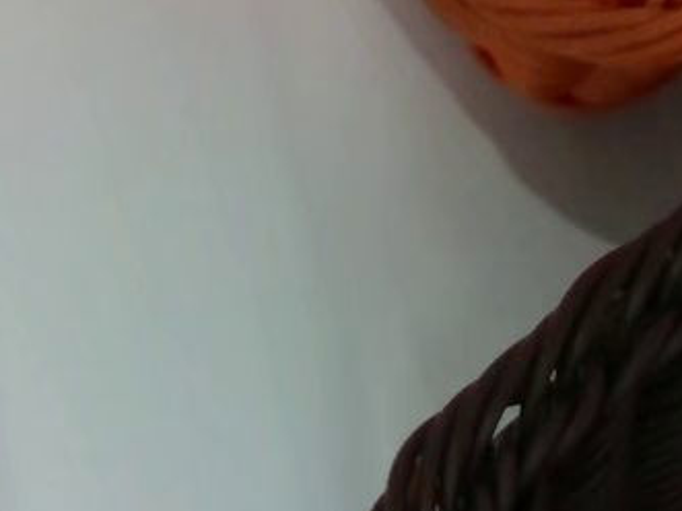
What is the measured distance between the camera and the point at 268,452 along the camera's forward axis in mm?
261

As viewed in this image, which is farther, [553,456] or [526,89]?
[526,89]

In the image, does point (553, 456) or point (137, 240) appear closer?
point (553, 456)

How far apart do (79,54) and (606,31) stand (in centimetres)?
13.4

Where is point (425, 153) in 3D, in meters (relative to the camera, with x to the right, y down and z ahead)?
(0.019, -0.023, 0.286)

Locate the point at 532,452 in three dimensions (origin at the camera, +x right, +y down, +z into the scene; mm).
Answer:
(28, 29, 181)

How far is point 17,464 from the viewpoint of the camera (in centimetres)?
25.6

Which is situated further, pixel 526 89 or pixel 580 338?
pixel 526 89

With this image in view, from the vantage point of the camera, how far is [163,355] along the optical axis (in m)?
0.27

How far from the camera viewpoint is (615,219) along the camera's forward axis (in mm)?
283

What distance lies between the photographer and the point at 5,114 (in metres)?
0.28

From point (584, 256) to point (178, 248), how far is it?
9.0 cm

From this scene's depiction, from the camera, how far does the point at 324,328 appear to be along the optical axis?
0.27m

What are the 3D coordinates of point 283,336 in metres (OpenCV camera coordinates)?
(-0.013, 0.018, 0.269)

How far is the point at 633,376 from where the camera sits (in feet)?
0.62

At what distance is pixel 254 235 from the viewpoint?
27.6 centimetres

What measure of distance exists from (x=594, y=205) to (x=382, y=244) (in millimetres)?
49

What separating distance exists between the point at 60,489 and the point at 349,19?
126 millimetres

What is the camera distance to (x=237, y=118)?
0.28 metres

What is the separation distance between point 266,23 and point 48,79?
2.03 inches

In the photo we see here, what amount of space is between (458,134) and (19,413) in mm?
116
